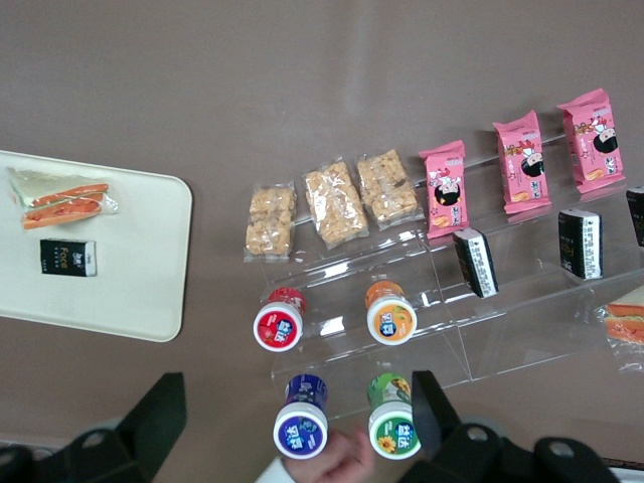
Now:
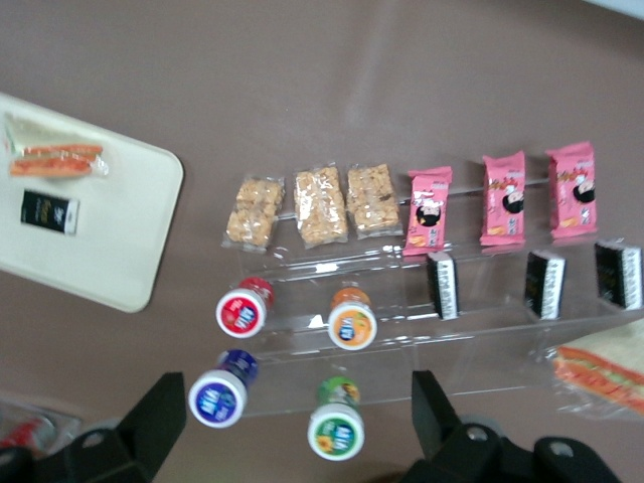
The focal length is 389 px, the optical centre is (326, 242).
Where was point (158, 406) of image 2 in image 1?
on the gripper
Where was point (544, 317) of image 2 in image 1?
[588, 277]
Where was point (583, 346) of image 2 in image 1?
[633, 301]
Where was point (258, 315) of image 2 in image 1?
[295, 326]
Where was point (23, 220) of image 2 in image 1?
[44, 271]
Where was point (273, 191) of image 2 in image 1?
[285, 197]
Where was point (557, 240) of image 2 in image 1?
[585, 195]
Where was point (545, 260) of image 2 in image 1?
[579, 218]
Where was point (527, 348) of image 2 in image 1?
[573, 312]
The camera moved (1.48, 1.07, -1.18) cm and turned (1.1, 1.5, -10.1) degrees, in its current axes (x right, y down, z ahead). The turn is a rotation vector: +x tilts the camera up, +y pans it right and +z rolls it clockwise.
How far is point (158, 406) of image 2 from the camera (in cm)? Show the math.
Match in image 1: it moves with the camera, so can't triangulate
Estimated depth ≈ 11.7 cm
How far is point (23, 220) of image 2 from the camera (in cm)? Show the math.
Match in image 1: (44, 271)
Lens distortion: small
Without the rotation = (44, 271) rotated by (-1.1, -1.5, 10.1) degrees = (27, 227)
Parallax in y = 227 − 220 = 7 px, too small to triangulate
Estimated depth ≈ 58.7 cm
